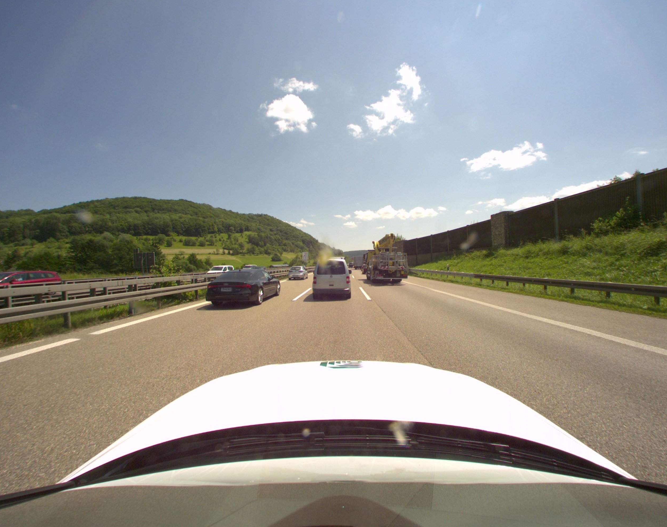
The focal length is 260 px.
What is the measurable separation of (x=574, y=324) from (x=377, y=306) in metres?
5.25

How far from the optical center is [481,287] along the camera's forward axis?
15.2 meters

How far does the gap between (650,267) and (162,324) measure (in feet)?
58.6

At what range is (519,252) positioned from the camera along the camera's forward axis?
764 inches

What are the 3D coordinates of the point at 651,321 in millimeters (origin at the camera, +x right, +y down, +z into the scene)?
(7730, 1380, 6105)

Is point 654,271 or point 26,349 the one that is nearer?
point 26,349

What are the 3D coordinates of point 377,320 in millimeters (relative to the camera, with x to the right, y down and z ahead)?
(1183, 1516, 6888)

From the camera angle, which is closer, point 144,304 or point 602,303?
point 602,303

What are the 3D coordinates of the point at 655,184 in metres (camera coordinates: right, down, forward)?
(15.95, -3.86, 12.43)

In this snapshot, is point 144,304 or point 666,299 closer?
point 666,299

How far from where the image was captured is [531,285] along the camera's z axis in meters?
12.2

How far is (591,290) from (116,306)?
58.3 ft

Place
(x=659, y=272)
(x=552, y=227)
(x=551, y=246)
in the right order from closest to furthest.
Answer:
1. (x=659, y=272)
2. (x=551, y=246)
3. (x=552, y=227)

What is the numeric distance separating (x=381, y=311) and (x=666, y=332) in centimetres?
611

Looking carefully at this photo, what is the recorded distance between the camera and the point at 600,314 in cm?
700

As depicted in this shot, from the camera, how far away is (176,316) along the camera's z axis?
26.5ft

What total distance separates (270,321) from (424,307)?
5154mm

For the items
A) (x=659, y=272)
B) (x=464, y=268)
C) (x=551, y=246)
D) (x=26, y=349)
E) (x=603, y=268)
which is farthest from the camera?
(x=464, y=268)

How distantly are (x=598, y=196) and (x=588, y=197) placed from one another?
57 cm

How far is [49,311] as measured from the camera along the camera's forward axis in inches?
248

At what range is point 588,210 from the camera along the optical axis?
52.0 ft

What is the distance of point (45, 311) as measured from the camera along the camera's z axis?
6227 millimetres

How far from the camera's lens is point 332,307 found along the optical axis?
9281 millimetres
